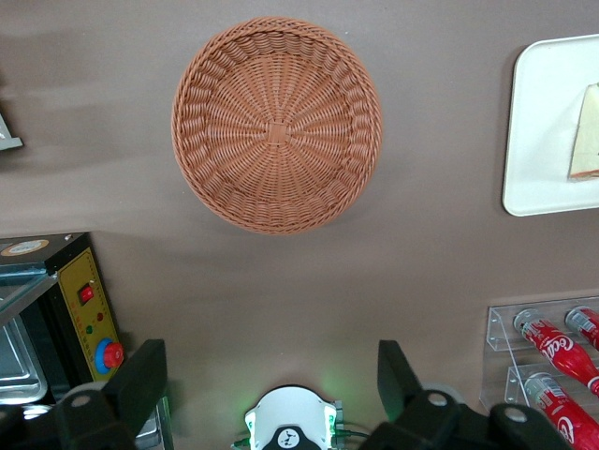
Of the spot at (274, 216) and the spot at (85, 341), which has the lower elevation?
spot at (274, 216)
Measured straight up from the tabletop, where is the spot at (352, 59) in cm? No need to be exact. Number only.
6
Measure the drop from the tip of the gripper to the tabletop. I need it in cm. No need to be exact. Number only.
44
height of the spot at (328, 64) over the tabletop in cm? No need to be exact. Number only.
3
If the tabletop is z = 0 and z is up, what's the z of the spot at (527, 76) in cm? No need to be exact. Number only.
0
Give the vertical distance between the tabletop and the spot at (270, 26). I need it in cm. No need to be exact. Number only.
6
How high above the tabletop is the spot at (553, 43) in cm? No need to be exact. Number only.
0
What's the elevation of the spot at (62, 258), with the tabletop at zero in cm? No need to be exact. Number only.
9
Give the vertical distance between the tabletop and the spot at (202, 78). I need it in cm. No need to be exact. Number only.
4
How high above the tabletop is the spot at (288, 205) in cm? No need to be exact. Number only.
2
